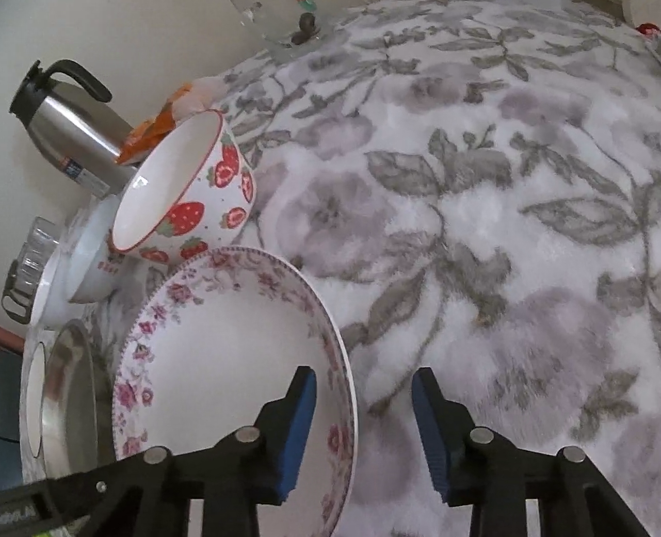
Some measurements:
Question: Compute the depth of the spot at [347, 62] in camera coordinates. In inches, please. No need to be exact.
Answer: 10 in

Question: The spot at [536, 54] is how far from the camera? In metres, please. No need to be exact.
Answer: 0.17 m

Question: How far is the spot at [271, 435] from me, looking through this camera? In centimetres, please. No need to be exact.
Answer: 8 cm

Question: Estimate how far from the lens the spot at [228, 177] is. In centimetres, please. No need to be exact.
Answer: 18 cm

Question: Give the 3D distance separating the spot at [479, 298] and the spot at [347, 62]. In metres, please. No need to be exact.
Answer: 0.25 m

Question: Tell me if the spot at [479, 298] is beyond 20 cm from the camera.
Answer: No

